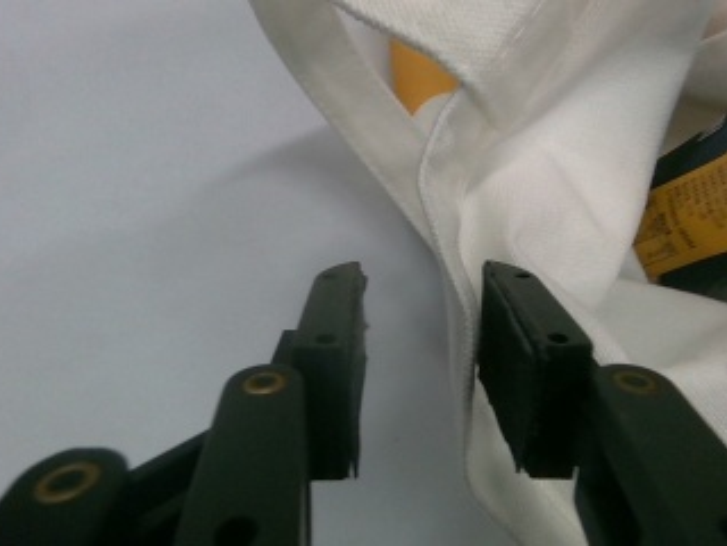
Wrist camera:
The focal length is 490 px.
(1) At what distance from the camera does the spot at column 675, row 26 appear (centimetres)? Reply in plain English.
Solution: The z-distance from the camera to the spot at column 675, row 26 is 12.7 cm.
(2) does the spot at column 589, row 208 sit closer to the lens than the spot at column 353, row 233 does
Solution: Yes.
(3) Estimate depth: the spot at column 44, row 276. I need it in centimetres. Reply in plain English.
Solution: Looking through the camera, the spot at column 44, row 276 is about 16.9 cm away.
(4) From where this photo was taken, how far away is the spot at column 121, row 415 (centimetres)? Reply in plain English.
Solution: From the viewpoint of this photo, the spot at column 121, row 415 is 16.3 cm away.
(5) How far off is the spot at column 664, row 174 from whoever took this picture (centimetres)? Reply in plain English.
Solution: The range from the camera to the spot at column 664, row 174 is 14.8 cm.
